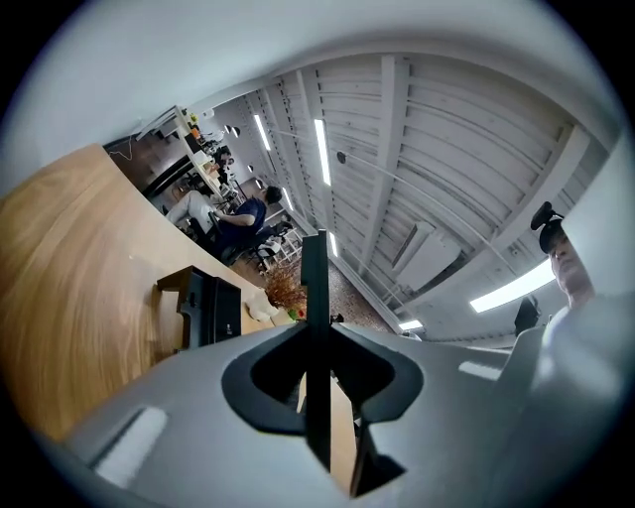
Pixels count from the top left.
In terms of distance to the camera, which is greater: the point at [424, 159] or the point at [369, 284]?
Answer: the point at [369, 284]
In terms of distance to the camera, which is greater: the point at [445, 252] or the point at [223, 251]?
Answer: the point at [445, 252]
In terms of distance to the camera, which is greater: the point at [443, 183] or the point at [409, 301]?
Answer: the point at [409, 301]
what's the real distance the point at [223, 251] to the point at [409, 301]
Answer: 12.9 ft
